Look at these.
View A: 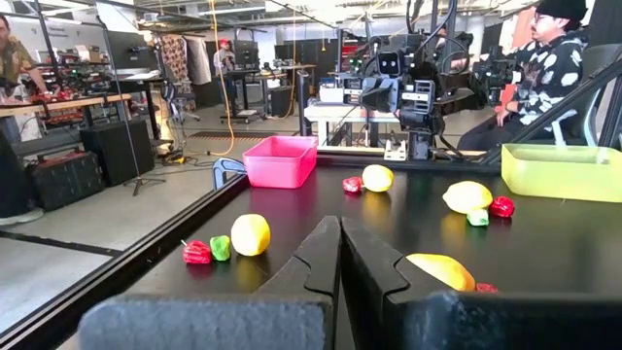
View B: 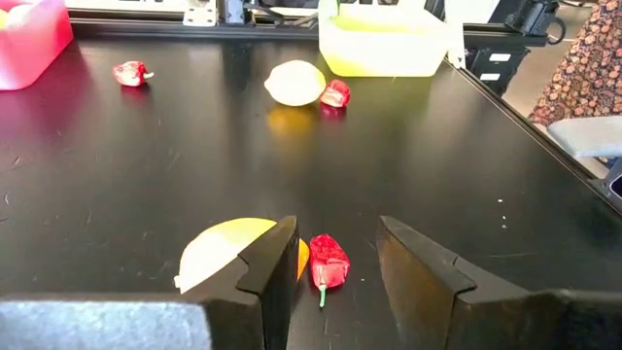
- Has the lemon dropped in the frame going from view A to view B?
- no
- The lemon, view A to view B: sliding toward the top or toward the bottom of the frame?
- toward the top
